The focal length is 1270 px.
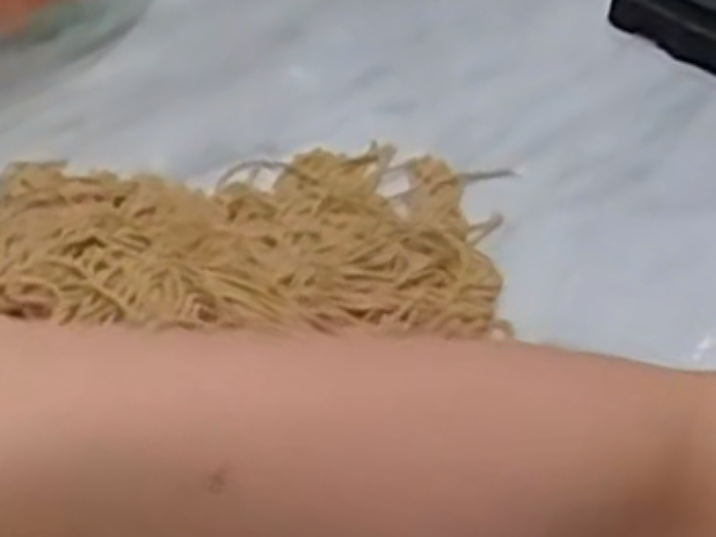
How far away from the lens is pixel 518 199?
1.940 feet

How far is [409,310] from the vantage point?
1.648 ft

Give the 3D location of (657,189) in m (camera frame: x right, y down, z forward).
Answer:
(0.141, -0.038, 0.592)

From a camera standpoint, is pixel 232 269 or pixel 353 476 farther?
pixel 232 269

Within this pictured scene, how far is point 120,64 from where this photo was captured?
2.223 ft

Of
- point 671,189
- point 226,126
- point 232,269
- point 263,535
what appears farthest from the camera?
point 226,126

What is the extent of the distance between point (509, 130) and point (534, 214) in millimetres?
76

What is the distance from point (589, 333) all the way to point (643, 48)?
0.19m

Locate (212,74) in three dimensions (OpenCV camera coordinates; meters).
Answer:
(-0.074, -0.099, 0.673)

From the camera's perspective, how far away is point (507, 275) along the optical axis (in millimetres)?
573

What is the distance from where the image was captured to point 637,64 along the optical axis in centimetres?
67.2

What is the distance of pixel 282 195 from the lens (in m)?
0.59

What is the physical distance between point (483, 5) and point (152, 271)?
1.127ft

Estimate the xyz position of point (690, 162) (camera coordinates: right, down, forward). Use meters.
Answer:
(0.160, -0.051, 0.602)

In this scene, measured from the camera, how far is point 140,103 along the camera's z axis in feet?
2.17

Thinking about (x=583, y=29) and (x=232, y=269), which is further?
(x=583, y=29)

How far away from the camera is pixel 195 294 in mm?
430

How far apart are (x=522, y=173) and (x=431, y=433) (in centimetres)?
30.6

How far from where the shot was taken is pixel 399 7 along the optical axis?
70.9 cm

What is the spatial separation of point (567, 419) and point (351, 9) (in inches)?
16.77

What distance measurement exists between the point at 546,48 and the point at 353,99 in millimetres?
112

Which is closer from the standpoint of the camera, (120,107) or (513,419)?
(513,419)

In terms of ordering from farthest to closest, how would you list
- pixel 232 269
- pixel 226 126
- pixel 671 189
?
pixel 226 126 > pixel 671 189 > pixel 232 269
